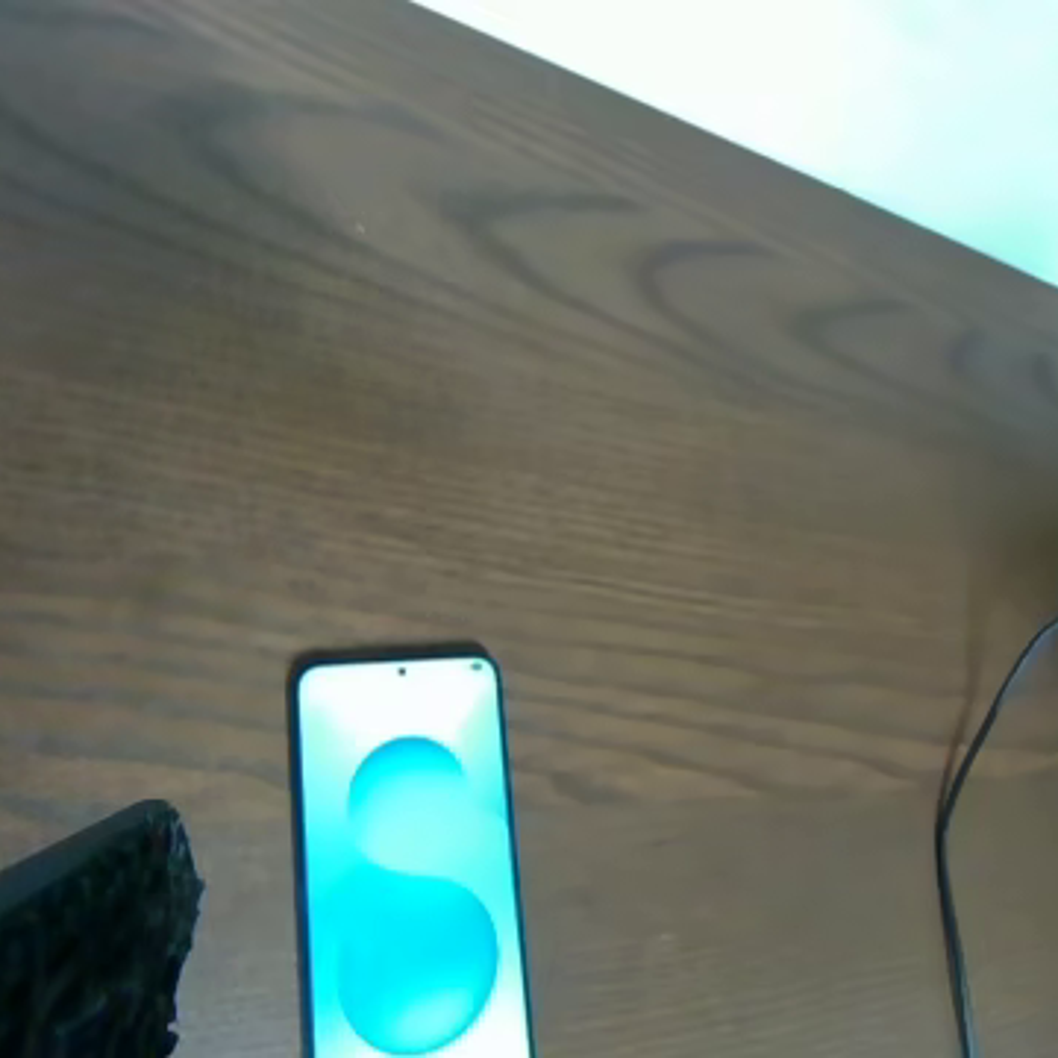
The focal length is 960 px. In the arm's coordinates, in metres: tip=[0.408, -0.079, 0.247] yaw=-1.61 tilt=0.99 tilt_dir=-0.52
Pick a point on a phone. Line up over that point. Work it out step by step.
Phone: pixel (407, 880)
Where the gripper would land: (178, 888)
Offset right in the picture ~ 0.068 m
Offset up in the picture ~ 0.004 m
Picture right, in the arm's axes = (cos(yaw), sin(yaw)) = (cos(-1.61), sin(-1.61)) = (-0.039, -0.999)
Picture up, in the arm's axes = (-sin(yaw), cos(yaw)) = (0.999, -0.039)
Move = offset right * picture right + offset up * picture up = 0.068 * (-0.039, -0.999) + 0.004 * (0.999, -0.039) = (0.001, -0.068) m
Target = tip + move = (0.408, -0.079) + (0.001, -0.068) = (0.409, -0.147) m
Length of the move = sqrt(0.001**2 + (-0.068)**2) = 0.068 m
Lined up to begin with (within 0.02 m)? 0.068 >= 0.02, so no
